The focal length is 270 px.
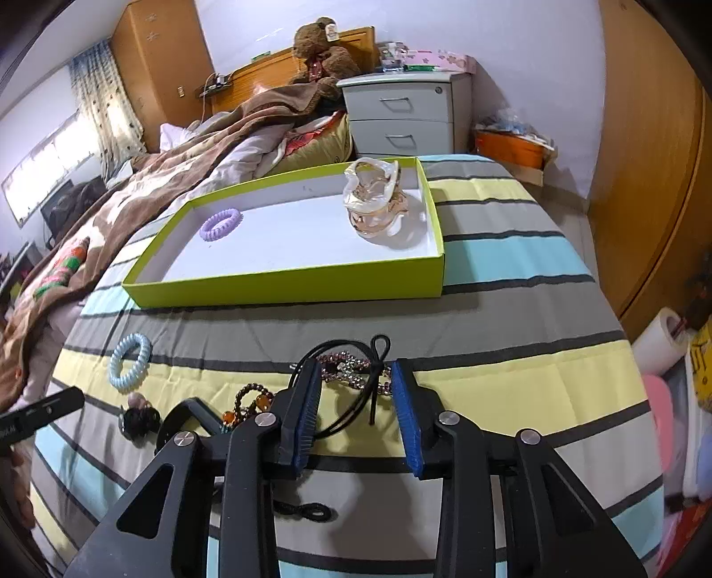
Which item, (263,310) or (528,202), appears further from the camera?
(528,202)

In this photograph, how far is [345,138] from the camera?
89.5 cm

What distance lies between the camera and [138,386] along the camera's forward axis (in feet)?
0.50

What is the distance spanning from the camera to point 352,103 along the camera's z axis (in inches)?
30.97

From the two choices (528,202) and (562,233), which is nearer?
(562,233)

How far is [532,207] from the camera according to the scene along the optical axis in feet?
0.68

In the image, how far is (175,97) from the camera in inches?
50.24

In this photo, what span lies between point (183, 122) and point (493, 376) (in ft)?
7.61

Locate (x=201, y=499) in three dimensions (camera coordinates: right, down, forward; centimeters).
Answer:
(-4.2, 5.5, 5.2)

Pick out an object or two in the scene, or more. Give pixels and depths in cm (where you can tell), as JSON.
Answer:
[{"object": "light blue spiral hair tie", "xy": [130, 362]}, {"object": "teddy bear", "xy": [322, 49]}, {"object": "purple spiral hair tie", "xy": [220, 224]}, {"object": "wooden wardrobe", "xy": [649, 177]}, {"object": "grey two-drawer nightstand", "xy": [400, 115], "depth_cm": 75.1}, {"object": "lime-green box", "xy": [285, 289], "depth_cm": 16.6}]

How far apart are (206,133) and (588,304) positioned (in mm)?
1502

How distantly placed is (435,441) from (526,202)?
0.24 metres

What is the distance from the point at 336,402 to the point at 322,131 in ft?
3.20

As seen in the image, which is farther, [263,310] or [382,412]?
[263,310]

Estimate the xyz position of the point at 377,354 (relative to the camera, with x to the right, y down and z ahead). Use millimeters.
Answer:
(13, 30, 145)

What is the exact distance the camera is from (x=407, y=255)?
189mm

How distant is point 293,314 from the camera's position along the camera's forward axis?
0.17 metres

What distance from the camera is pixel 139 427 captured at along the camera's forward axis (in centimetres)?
12.0
